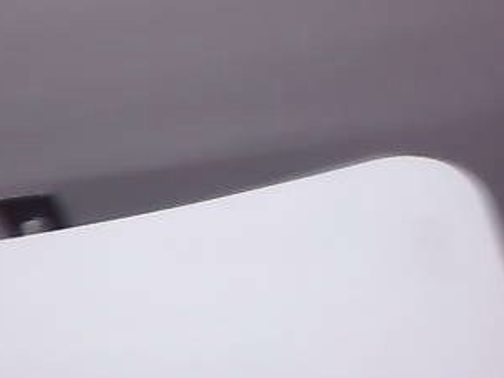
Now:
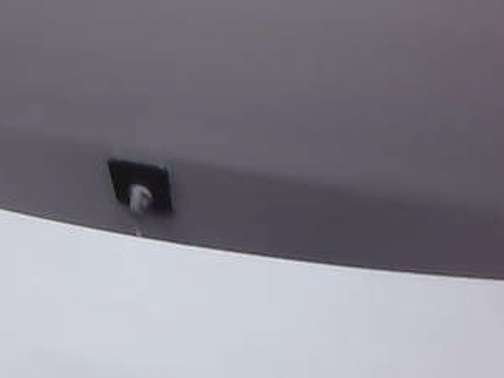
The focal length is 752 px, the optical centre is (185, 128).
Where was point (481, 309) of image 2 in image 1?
[317, 202]
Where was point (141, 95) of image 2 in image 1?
out of view
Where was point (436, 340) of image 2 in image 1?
[279, 245]
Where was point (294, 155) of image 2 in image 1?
[162, 140]
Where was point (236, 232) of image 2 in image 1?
hidden
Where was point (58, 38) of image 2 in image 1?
out of view
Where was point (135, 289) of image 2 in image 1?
out of view
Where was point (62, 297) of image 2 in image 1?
out of view
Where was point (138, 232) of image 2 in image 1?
hidden
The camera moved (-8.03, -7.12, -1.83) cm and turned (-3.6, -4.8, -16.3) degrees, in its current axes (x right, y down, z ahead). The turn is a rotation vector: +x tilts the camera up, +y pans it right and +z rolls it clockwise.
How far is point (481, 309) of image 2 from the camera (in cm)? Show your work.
In image 1: (317, 202)
Lens distortion: small
Corrected for the turn = (317, 202) rotated by (3.6, 4.8, 16.3) degrees = (361, 199)
Disparity in x = 361 - 481 = -120 px
Pixels from centre = 361 - 185 = 176 px
Depth = (focal length * move right - pixels from centre * move ahead) / disparity = (752 * (-8.03) - 176 * (-1.83)) / (-120) = (-6038.56 - (-322.08)) / (-120) = -5716.48 / (-120) = 47.6 cm
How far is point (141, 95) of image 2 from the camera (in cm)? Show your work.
In image 1: out of view, so can't triangulate
Depth ≈ 93.9 cm
